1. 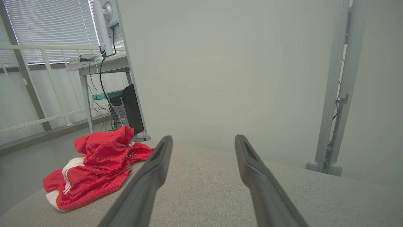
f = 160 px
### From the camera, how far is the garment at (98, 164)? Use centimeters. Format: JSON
{"answer_cm": 35.4}

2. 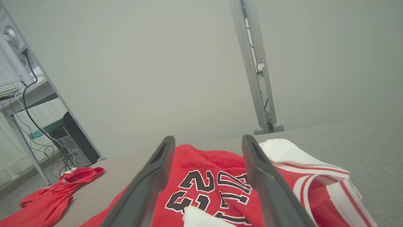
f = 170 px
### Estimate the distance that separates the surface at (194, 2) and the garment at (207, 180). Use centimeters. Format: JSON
{"answer_cm": 55.2}

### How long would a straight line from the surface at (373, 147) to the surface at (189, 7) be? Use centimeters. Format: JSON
{"answer_cm": 60.5}

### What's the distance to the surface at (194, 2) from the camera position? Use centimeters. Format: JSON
{"answer_cm": 55.0}

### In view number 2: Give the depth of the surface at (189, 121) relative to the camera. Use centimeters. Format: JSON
{"answer_cm": 75.1}

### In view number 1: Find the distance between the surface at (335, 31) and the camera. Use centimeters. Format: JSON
{"answer_cm": 44.8}

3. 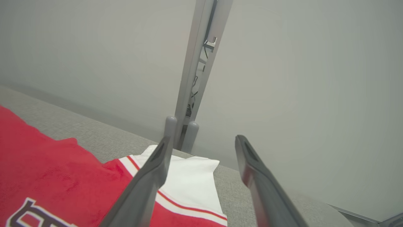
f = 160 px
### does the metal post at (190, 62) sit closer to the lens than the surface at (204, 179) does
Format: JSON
{"answer": false}

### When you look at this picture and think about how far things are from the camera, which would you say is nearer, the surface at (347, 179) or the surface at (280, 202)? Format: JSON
{"answer": "surface at (280, 202)"}

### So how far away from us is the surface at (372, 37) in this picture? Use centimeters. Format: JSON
{"answer_cm": 30.4}

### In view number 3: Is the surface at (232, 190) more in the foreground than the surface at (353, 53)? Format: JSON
{"answer": true}

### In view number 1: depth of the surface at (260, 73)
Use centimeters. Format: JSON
{"answer_cm": 58.6}

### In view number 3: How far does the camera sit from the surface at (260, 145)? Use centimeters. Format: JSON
{"answer_cm": 51.5}

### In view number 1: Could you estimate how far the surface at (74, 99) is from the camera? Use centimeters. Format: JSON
{"answer_cm": 188.5}

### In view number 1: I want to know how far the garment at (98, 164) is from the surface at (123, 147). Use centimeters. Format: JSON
{"answer_cm": 6.9}

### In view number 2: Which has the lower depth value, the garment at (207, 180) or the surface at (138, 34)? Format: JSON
{"answer": "garment at (207, 180)"}

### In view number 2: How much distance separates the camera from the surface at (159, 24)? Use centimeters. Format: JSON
{"answer_cm": 61.0}

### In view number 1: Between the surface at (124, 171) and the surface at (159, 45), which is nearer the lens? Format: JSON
{"answer": "surface at (124, 171)"}

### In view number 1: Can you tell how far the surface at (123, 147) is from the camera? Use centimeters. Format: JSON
{"answer_cm": 40.7}

